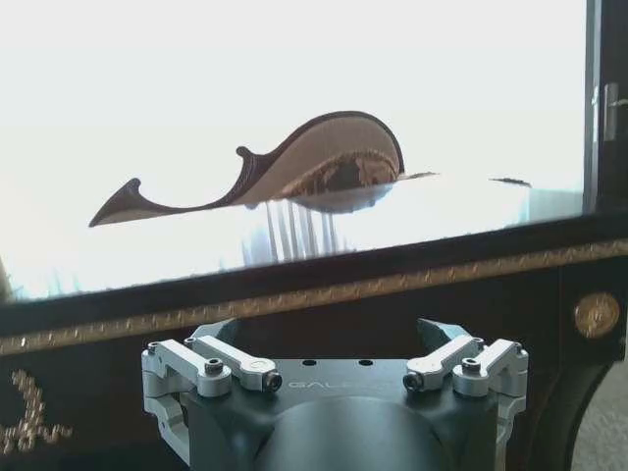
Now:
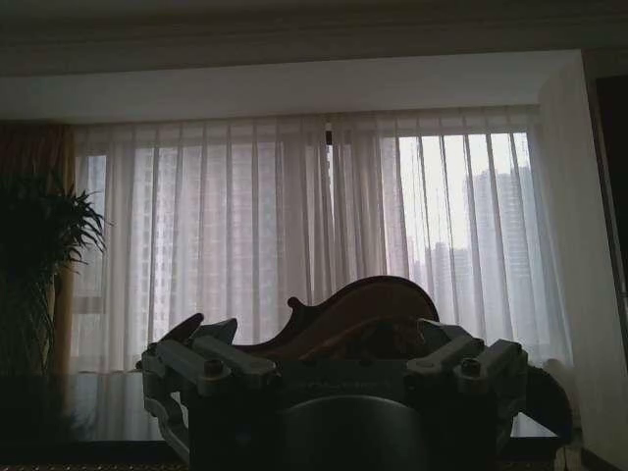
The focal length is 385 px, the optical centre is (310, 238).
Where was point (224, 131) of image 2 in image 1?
out of view
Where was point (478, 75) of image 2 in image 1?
out of view
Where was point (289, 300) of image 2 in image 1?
[237, 149]
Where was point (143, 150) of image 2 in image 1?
out of view
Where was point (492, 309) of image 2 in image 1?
hidden
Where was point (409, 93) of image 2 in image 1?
out of view
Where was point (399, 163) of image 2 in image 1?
out of view
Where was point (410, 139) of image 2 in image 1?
out of view
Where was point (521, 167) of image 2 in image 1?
out of view
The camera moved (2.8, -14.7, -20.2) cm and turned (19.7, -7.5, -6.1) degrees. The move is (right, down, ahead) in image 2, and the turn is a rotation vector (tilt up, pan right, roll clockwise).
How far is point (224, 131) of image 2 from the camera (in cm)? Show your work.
In image 1: out of view, so can't triangulate
Depth ~ 295.8 cm
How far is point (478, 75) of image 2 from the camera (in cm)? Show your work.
In image 1: out of view, so can't triangulate
Depth ~ 227.4 cm
